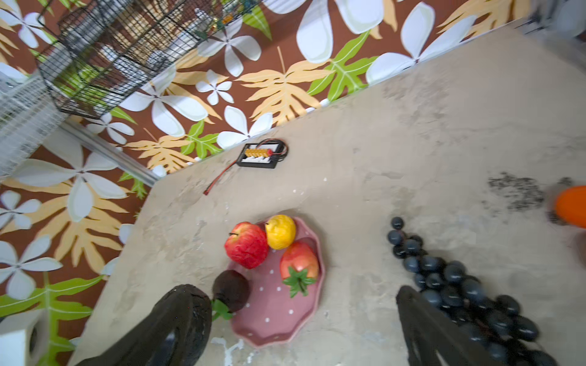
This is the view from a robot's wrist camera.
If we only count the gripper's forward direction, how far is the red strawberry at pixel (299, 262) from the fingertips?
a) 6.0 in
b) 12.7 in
a
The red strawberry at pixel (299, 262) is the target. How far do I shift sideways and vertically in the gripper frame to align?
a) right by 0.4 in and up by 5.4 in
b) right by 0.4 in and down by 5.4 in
b
